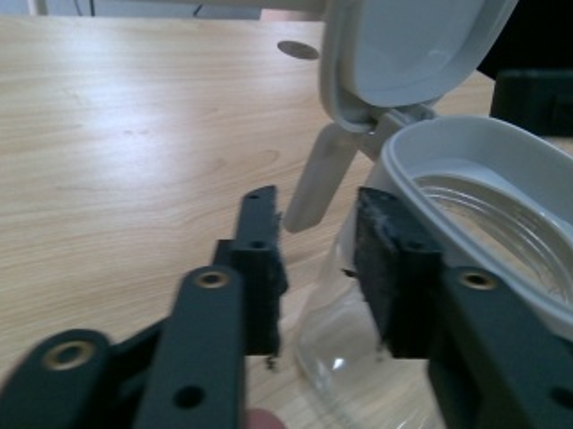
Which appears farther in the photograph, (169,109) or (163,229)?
(169,109)

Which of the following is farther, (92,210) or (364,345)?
(92,210)

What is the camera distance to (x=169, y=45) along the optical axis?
0.366 m

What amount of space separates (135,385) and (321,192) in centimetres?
12.1

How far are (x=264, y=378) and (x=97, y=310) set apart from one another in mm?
76

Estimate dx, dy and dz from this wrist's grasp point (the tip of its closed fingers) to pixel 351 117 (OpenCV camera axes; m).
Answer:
(0.015, -0.037, 0.026)

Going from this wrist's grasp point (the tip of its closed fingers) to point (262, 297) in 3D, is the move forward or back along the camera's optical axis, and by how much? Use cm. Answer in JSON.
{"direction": "back", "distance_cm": 3.1}

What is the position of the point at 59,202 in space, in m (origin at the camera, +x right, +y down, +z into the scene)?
(-0.117, -0.006, 0.198)

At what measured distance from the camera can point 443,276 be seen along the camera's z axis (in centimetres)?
7.1

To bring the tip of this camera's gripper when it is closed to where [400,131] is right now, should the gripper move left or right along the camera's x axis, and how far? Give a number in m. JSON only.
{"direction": "right", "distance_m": 0.027}

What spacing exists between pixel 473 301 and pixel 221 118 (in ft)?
0.844

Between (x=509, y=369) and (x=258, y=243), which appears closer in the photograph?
(x=509, y=369)

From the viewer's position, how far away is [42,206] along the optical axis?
0.194 metres

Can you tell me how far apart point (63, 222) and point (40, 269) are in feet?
0.096

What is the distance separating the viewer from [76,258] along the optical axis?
177 millimetres

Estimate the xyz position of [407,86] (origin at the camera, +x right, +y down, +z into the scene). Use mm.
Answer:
(46, -49, 148)

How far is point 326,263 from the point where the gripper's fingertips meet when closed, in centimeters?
10.3

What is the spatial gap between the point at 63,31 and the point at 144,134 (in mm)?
172

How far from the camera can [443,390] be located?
0.069 meters

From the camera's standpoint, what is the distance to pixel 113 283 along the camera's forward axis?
0.568 ft

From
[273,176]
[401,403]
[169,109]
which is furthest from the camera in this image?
[169,109]

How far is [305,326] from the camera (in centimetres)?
18.0

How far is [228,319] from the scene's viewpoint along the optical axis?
0.206 feet

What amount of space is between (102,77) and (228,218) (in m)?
0.173

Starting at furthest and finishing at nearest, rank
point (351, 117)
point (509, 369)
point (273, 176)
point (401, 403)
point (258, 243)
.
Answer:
point (273, 176), point (401, 403), point (351, 117), point (258, 243), point (509, 369)

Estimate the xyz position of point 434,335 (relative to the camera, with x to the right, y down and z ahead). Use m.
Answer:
(0.028, 0.023, 0.074)

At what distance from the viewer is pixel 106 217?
199mm
